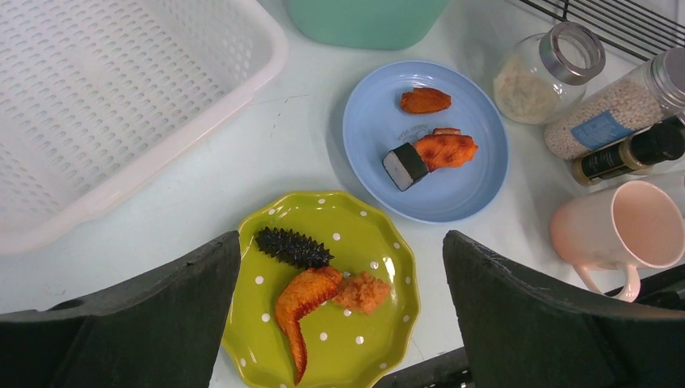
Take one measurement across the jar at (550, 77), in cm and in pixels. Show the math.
True size ≈ 9.4 cm
Opposite edges: (527, 38), (569, 108)
Size in the image = sqrt((569 - 527)^2 + (108 - 38)^2) = 82 px
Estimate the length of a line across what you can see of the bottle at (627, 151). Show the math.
True size ≈ 3.5 cm
Opposite edges: (624, 140), (633, 170)
Size in the image = sqrt((633 - 624)^2 + (170 - 140)^2) = 31 px
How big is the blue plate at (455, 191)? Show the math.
True size ≈ 19.6 cm
Opposite edges: (364, 79), (487, 203)
Size in the image = sqrt((487 - 364)^2 + (203 - 79)^2) = 175 px
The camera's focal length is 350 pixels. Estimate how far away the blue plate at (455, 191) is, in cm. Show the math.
Depth = focal length * true size / size in the image = 350 * 19.6 / 175 = 39.2 cm
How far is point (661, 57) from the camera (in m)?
0.324
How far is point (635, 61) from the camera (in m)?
0.524
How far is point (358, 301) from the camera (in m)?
0.308
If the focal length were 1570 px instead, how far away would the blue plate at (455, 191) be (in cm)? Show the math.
Depth = focal length * true size / size in the image = 1570 * 19.6 / 175 = 175.8 cm
